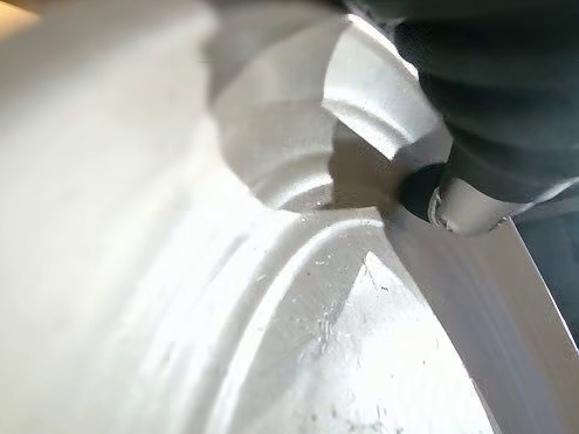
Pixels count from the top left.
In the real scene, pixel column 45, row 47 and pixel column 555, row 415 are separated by 19.8 centimeters, point to point.
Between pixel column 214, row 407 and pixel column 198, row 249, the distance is 3.5 centimeters.
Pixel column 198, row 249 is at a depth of 8.7 centimeters.
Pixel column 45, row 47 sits 6.5 centimeters from the camera.
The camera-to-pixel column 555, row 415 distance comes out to 14.0 centimeters.
